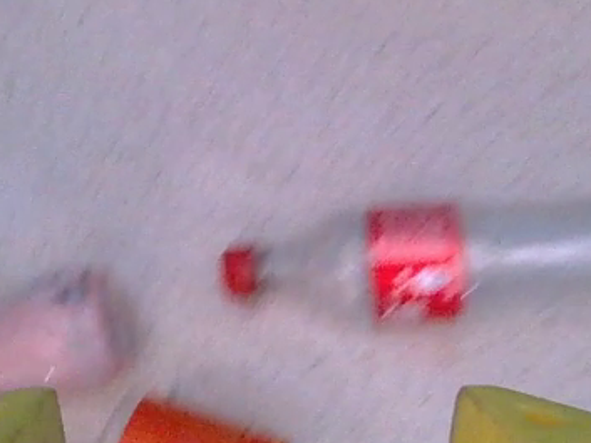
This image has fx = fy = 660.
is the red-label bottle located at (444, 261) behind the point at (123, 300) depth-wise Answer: No
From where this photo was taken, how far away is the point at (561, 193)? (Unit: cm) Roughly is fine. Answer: I'd say 41cm.
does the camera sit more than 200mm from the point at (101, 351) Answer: Yes
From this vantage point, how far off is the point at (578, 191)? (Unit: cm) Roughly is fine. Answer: Estimated at 41cm.
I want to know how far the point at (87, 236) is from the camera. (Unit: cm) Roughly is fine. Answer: It's about 41cm away.
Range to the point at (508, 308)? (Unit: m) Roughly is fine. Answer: The camera is 0.38m from the point at (508, 308).
